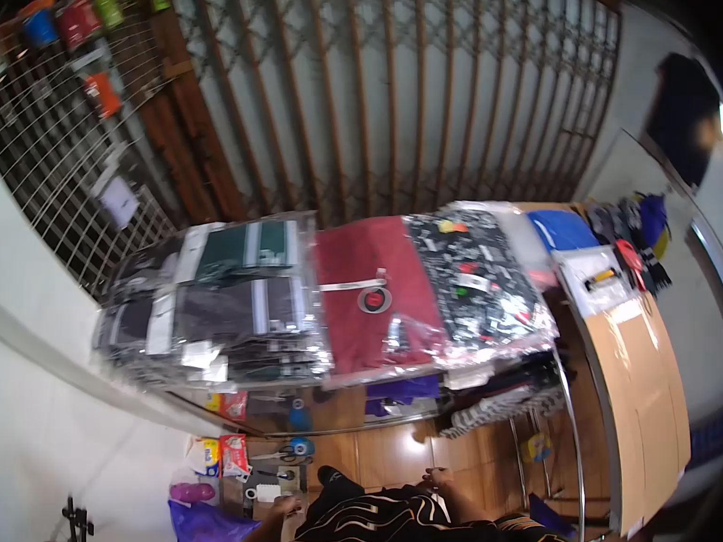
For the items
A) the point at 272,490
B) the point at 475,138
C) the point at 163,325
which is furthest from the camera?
the point at 475,138

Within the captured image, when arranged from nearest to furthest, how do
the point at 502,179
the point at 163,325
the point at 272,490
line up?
the point at 163,325 → the point at 272,490 → the point at 502,179

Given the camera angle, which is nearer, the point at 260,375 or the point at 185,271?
the point at 185,271

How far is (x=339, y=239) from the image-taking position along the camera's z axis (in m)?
0.68

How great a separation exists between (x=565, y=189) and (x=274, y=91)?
2227 millimetres

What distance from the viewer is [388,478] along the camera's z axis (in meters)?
1.21

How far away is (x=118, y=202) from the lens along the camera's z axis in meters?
0.60

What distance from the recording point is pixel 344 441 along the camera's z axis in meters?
1.33

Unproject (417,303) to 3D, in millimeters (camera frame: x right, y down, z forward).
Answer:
(116, 65, 585)

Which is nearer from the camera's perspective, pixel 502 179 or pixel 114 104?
pixel 114 104

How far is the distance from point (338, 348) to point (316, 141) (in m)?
1.28

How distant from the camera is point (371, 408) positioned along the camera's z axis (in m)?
1.05

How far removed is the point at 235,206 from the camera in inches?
67.10

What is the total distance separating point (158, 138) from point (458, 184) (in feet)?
6.10

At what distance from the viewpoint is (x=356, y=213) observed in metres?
1.93

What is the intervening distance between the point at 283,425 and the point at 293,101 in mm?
1681

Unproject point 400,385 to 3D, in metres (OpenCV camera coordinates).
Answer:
(0.146, 0.403, 0.969)

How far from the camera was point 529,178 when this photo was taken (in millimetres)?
1750

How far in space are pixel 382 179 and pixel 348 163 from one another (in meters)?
0.23

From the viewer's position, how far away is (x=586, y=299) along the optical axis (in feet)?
2.34

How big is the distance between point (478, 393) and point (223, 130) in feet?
5.55

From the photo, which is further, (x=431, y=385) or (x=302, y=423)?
(x=302, y=423)

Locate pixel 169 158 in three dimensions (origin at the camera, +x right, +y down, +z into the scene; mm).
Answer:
(-1094, -679, 1320)
